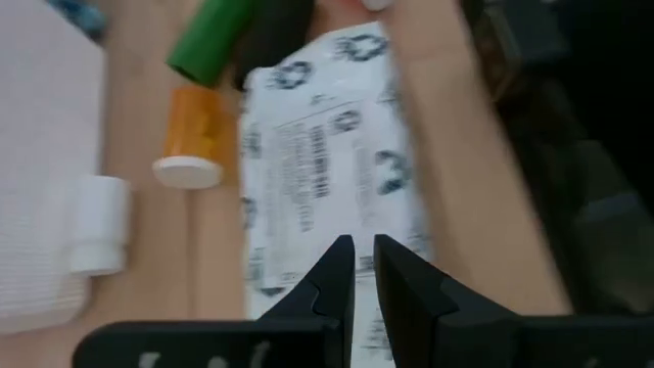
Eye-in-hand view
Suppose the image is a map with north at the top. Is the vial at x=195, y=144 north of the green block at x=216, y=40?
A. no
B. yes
A. no
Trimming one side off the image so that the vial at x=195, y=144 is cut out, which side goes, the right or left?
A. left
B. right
A. left
